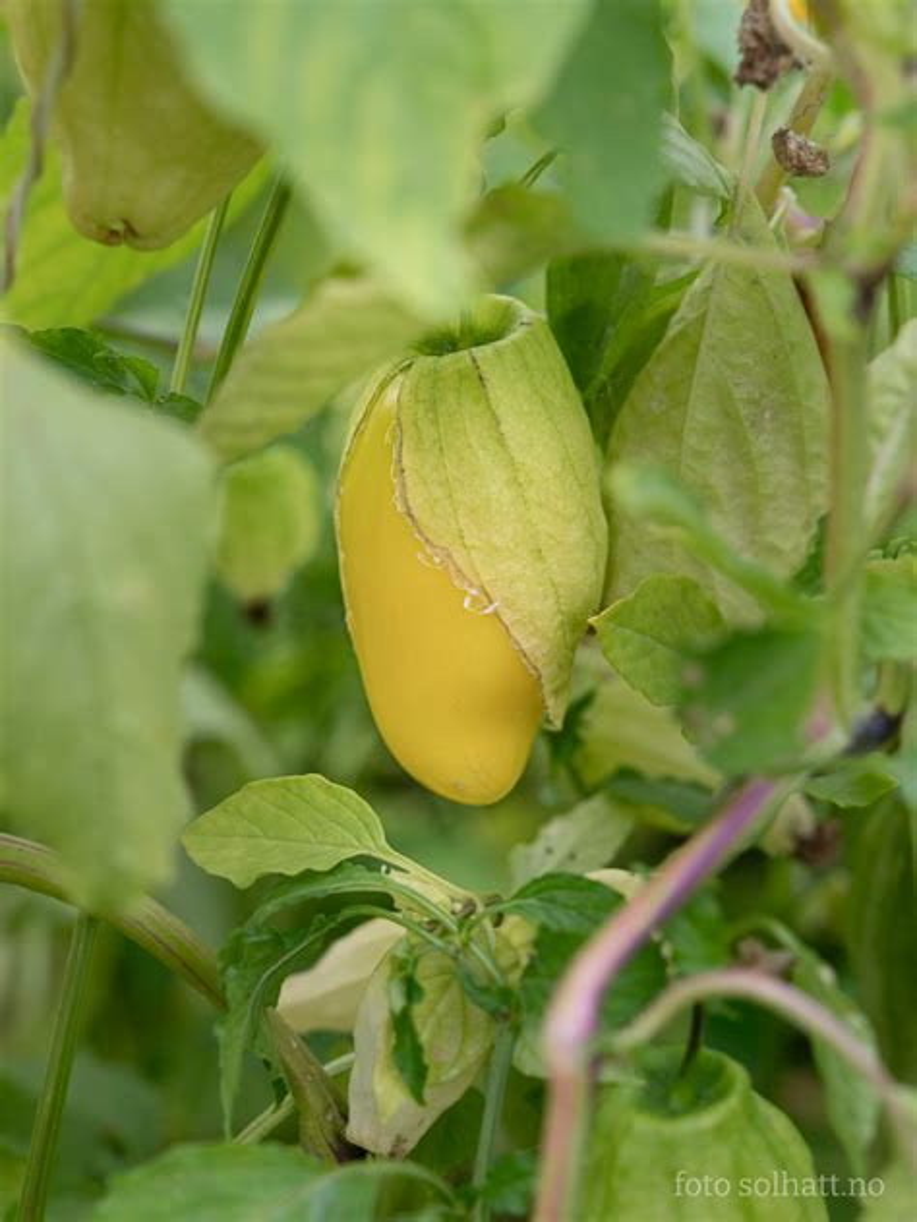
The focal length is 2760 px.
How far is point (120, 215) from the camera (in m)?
0.427
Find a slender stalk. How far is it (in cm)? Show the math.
Location: (608, 963)
Endpoints: (534, 1215), (755, 778)
Span in the image = sqrt((755 - 534)**2 + (1215 - 778)**2) = 490 px
Real span ~ 6.0 cm
Depth = focal length * real span / span in the image = 2760 * 6.0 / 490 = 33.8 cm
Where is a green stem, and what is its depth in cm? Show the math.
Location: (848, 511)
Endpoints: (844, 724), (852, 329)
Span in the image = sqrt((852 - 844)**2 + (724 - 329)**2) = 395 px
Real span ~ 5.3 cm
Depth = focal length * real span / span in the image = 2760 * 5.3 / 395 = 37.0 cm
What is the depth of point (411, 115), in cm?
32.8
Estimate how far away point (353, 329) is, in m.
0.364
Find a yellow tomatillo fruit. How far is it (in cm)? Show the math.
Location: (469, 550)
Endpoints: (457, 801), (488, 298)
Span in the image = sqrt((488 - 457)**2 + (801 - 298)**2) = 504 px
Real span ~ 8.0 cm
Depth = focal length * real span / span in the image = 2760 * 8.0 / 504 = 43.8 cm
